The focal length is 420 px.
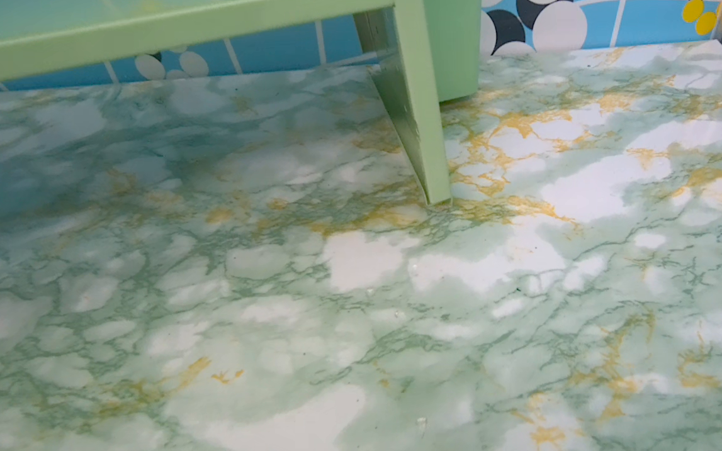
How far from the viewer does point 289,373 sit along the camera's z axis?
0.205 meters

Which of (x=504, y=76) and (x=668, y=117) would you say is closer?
(x=668, y=117)

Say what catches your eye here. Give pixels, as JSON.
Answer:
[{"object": "small green square container", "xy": [455, 0]}]

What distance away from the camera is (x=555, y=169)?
0.838ft

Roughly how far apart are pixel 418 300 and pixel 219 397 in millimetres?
95

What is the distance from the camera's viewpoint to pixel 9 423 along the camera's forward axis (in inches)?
8.92

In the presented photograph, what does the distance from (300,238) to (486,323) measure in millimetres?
119

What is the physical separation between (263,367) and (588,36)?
1.323ft

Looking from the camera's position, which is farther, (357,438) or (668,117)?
(668,117)

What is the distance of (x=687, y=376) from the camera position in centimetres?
15.0

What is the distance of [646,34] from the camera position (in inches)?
14.93

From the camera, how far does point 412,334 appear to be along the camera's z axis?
0.655 feet

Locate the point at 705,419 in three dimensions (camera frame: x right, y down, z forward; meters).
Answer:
(0.136, 0.073, 0.138)

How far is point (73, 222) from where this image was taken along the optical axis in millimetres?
321

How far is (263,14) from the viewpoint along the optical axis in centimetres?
17.9

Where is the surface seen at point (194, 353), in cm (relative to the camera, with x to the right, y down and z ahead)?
(-7.4, 5.7, 22.7)

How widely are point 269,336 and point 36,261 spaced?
159mm
